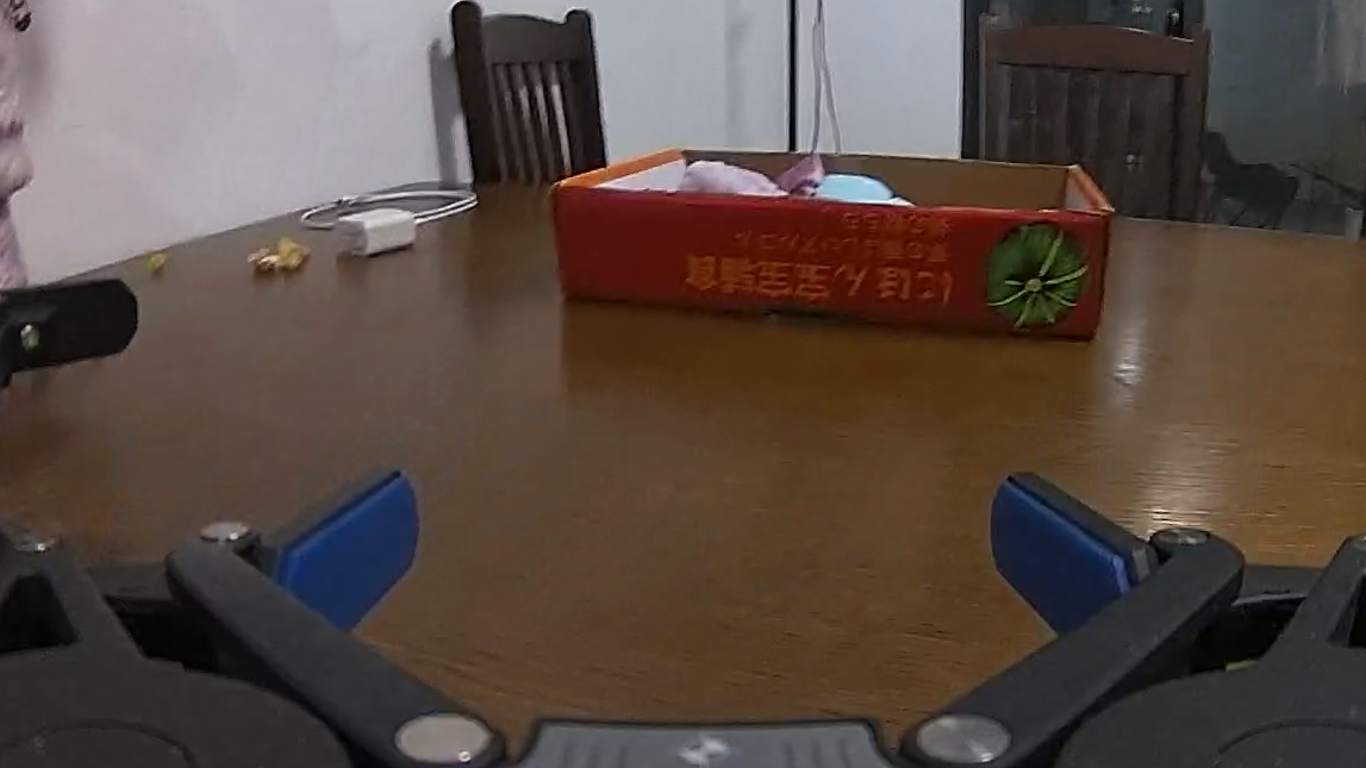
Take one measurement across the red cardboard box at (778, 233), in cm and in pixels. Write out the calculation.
True size ≈ 32.2 cm
Edge pixels: (555, 219), (1106, 254)
Apparent size = √((1106 − 555)² + (254 − 219)²) = 552 px
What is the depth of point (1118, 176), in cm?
150.1
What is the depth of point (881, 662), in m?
0.213
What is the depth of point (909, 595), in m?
0.242
